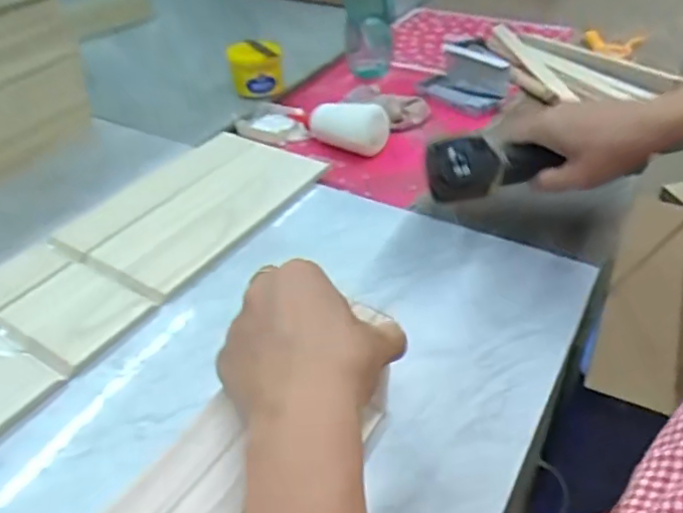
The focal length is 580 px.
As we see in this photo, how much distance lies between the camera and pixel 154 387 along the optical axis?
461mm

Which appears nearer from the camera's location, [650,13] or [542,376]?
[542,376]

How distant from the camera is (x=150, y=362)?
47.7cm

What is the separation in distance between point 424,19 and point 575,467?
0.84m

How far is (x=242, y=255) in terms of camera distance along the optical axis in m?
0.57

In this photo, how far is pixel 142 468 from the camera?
16.29 inches

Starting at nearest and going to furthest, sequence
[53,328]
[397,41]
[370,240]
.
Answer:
[53,328] < [370,240] < [397,41]

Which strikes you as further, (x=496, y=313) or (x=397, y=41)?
(x=397, y=41)

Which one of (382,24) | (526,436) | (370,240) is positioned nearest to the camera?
(526,436)

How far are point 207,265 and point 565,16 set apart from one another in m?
1.07

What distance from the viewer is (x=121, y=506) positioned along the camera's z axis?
0.916 ft

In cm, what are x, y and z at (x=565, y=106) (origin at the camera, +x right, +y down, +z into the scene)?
(32.2, -21.6, 83.5)

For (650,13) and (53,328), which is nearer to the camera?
(53,328)

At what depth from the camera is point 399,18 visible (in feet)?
3.69

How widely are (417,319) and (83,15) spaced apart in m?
0.96

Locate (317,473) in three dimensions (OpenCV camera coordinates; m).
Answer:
(-0.009, 0.082, 0.221)

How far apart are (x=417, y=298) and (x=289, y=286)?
245 millimetres

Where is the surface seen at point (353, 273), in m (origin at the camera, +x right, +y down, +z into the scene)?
(0.011, 0.016, 0.549)

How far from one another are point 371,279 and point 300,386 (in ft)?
0.98

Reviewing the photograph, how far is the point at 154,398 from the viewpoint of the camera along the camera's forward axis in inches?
17.85

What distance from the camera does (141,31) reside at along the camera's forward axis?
41.26 inches

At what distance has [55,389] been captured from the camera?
0.46m

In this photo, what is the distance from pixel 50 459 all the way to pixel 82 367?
81 millimetres
